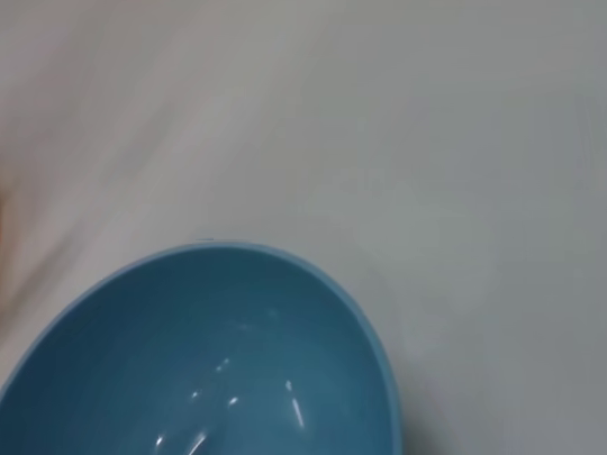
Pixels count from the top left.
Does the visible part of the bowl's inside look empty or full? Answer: It looks empty
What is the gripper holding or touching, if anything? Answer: Can't tell from this view
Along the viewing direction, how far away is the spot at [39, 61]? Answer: approx. 50.4 cm
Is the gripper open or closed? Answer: I can't tell, because no gripper fingers or jaws can be clearly seen in the photo.
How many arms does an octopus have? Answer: An octopus has eight arms.
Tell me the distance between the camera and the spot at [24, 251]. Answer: approx. 38.7 cm
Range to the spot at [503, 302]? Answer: approx. 27.6 cm
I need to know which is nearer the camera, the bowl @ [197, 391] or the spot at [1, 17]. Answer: the bowl @ [197, 391]
